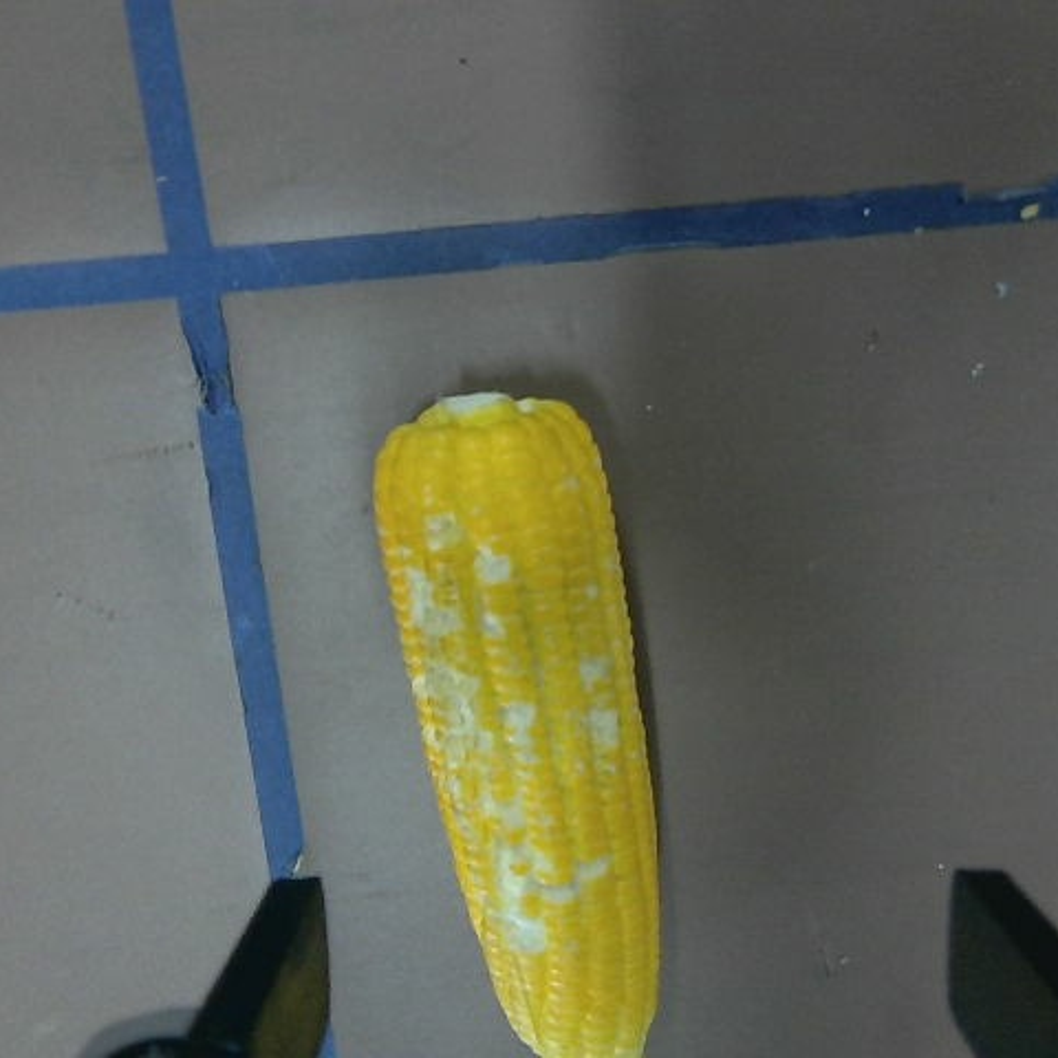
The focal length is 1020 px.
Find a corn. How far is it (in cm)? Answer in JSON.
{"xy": [497, 538], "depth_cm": 19.0}
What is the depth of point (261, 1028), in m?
0.114
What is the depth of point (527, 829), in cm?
20.2
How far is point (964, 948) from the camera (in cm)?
14.1
